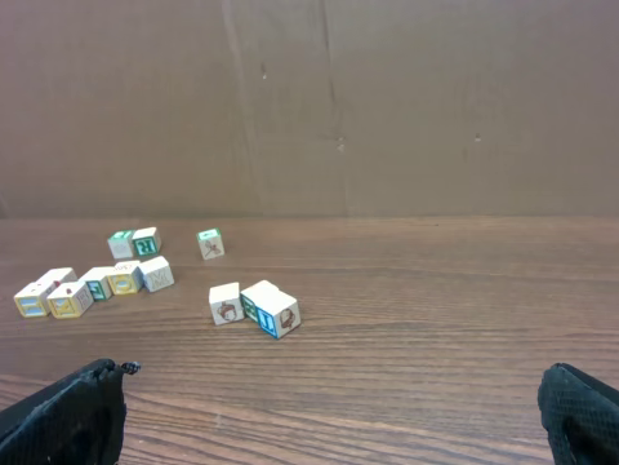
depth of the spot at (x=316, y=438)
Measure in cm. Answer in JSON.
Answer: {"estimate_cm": 30.1}
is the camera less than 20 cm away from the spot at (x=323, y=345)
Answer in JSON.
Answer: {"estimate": false}
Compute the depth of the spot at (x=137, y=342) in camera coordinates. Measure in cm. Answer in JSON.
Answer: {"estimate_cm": 43.9}
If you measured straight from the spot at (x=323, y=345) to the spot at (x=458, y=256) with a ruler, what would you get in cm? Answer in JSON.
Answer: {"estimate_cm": 21.4}
